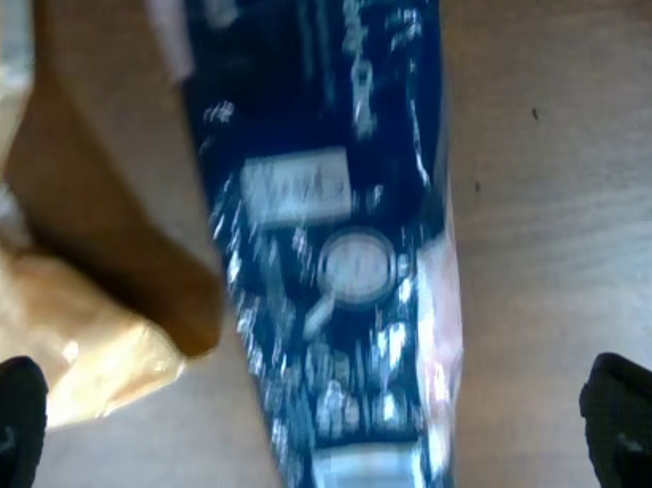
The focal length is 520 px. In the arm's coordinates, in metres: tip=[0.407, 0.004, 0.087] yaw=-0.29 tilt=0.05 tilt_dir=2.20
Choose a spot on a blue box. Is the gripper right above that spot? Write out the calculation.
Blue box: at (333, 202)
Where the gripper would land: (335, 299)
Gap right in the image ≈ -0.001 m
Gap up in the image ≈ 0.025 m
Image right, in the arm's axes = (cos(yaw), sin(yaw)) = (cos(-0.29), sin(-0.29)) = (0.958, -0.286)
Image up, in the arm's axes = (-sin(yaw), cos(yaw)) = (0.286, 0.958)
Move = gap right * image right + gap up * image up = -0.001 * (0.958, -0.286) + 0.025 * (0.286, 0.958) = (0.006, 0.024) m
New position = tip + move = (0.407, 0.004) + (0.006, 0.024) = (0.413, 0.028) m
Distance to move = sqrt(0.006^2 + 0.024^2) = 0.025 m
Lined up (within 0.02 m)? 0.025 >= 0.02, so no
